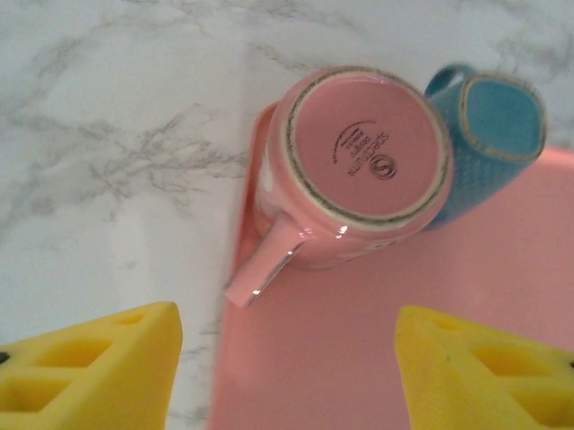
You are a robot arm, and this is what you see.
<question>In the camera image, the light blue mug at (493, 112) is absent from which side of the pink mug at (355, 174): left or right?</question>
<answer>Left.</answer>
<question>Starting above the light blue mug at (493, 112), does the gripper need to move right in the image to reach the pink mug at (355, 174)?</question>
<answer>No.</answer>
